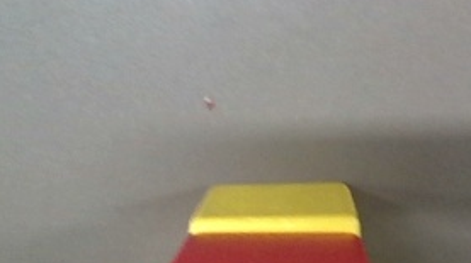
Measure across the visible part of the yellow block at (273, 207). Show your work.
Physical size ≈ 4.8 cm
Endpoints: (198, 207), (356, 209)
Apparent size = sqrt((356 - 198)^2 + (209 - 207)^2) = 158 px
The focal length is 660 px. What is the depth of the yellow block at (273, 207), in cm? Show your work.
Depth = focal length * physical size / apparent size = 660 * 4.8 / 158 = 20.1 cm
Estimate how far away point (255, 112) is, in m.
0.235
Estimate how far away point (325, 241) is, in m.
0.176
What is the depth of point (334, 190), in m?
0.226
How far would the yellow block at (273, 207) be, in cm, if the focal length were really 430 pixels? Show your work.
Depth = focal length * physical size / apparent size = 430 * 4.8 / 158 = 13.1 cm
